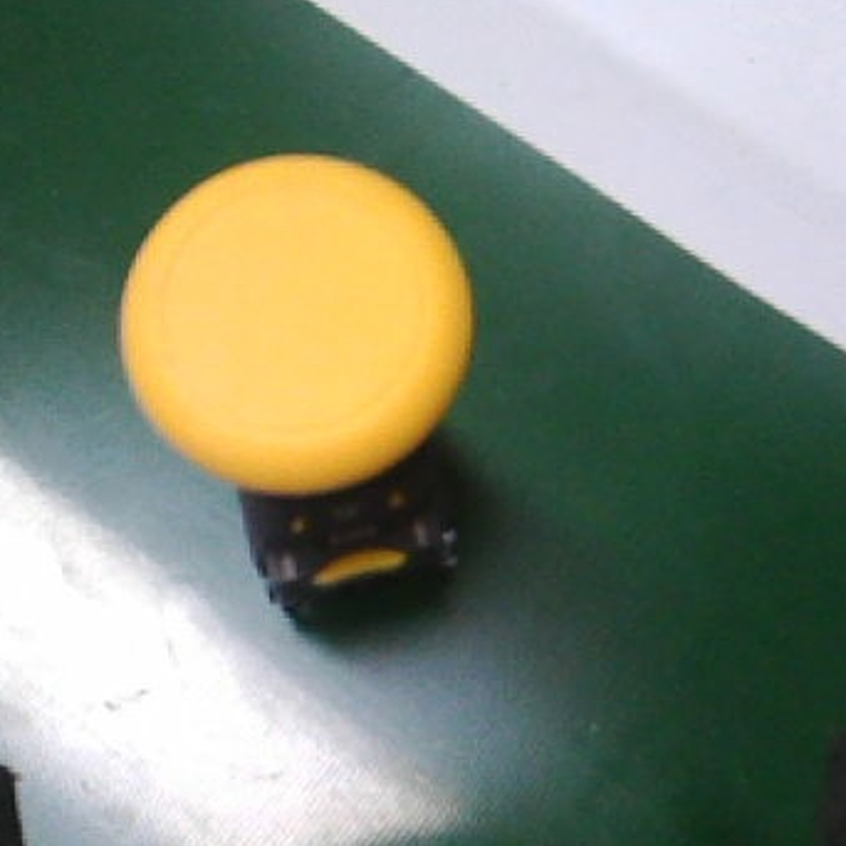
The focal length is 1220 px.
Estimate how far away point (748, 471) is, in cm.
20.2
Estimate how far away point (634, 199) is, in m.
0.296
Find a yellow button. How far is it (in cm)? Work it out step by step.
Location: (295, 305)
Edges: (122, 325), (471, 325)
Size in pixels = 471 - 122 = 349 px
Real size ≈ 3.7 cm
Depth = focal length · real size / size in pixels = 1220 · 3.7 / 349 = 12.9 cm
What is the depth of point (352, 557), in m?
0.170
